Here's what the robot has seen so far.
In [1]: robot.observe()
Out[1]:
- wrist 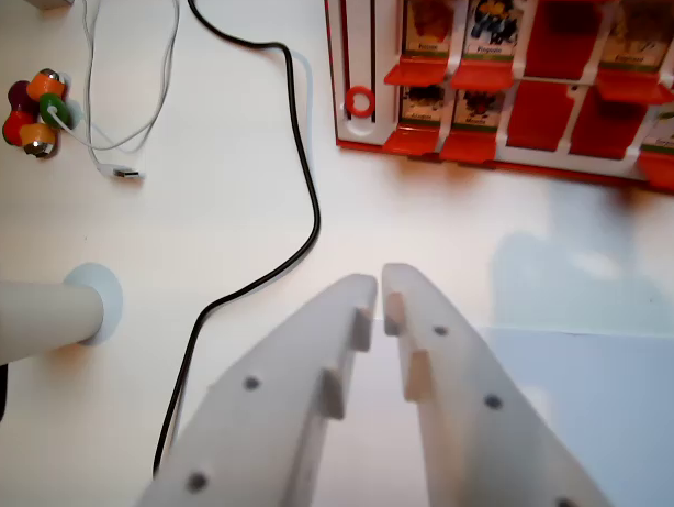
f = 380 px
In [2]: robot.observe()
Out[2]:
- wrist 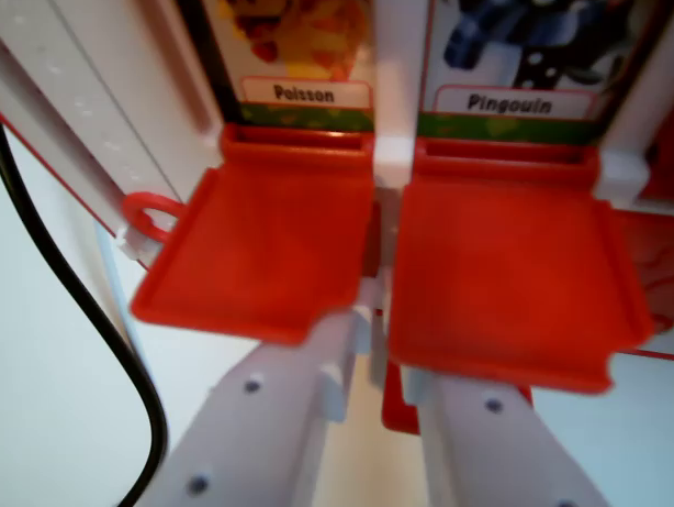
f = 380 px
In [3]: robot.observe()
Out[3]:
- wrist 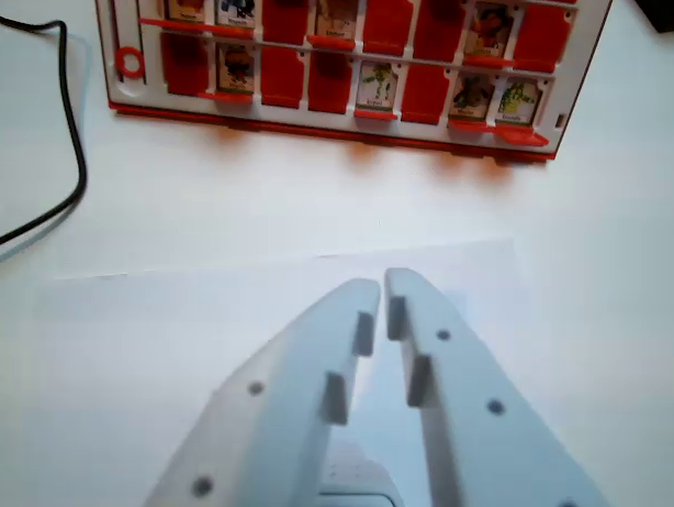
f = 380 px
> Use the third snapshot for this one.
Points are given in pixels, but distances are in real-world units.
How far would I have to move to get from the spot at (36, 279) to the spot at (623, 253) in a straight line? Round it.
About 0.36 m apart.
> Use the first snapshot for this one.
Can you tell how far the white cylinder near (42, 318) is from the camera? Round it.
I'd say 0.26 m.
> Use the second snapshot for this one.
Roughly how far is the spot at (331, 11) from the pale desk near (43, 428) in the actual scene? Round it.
Around 0.19 m, point to point.
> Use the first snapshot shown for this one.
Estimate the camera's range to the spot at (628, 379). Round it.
Somewhere near 0.20 m.
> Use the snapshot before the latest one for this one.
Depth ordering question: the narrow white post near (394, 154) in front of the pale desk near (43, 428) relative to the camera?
yep
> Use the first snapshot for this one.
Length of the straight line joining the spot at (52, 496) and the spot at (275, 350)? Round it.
Around 0.37 m.
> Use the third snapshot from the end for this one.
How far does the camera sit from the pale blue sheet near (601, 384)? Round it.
About 0.20 m.
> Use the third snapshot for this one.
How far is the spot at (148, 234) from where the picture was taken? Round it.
That's 0.24 m.
